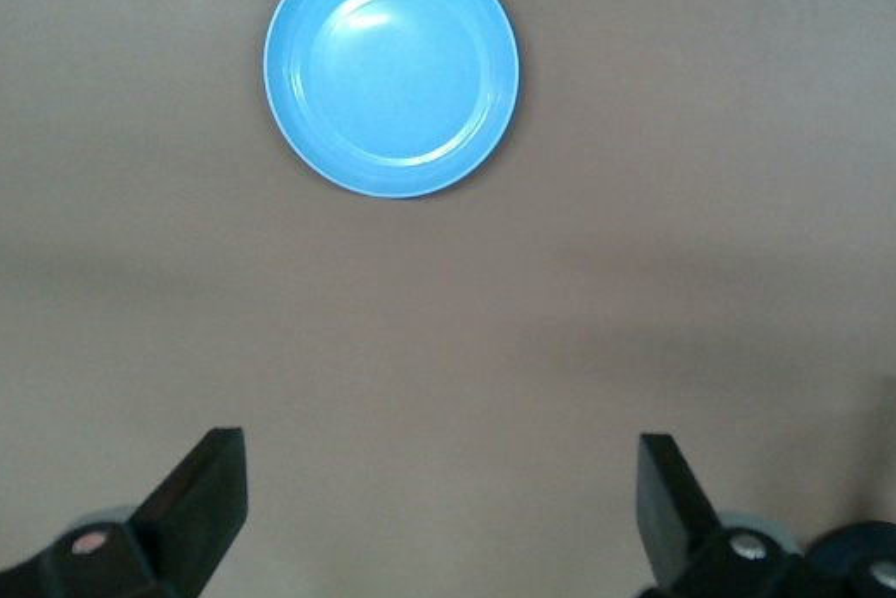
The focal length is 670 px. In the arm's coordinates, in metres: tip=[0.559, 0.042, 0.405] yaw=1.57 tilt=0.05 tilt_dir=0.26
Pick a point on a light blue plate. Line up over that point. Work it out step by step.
Light blue plate: at (393, 68)
Going straight down, the gripper lands at: (468, 199)
Offset right in the image ≈ -0.059 m
Offset up in the image ≈ 0.109 m
Image right, in the arm's axes = (cos(yaw), sin(yaw)) = (cos(1.57), sin(1.57)) = (0.001, 1.000)
Image up, in the arm's axes = (-sin(yaw), cos(yaw)) = (-1.000, 0.001)
Move = offset right × image right + offset up × image up = -0.059 × (0.001, 1.000) + 0.109 × (-1.000, 0.001) = (-0.109, -0.059) m
New position = tip + move = (0.559, 0.042) + (-0.109, -0.059) = (0.450, -0.017) m
Distance to move = √((-0.109)² + (-0.059)²) = 0.124 m
Lined up to begin with (within 0.02 m)? 0.124 ≥ 0.02, so no
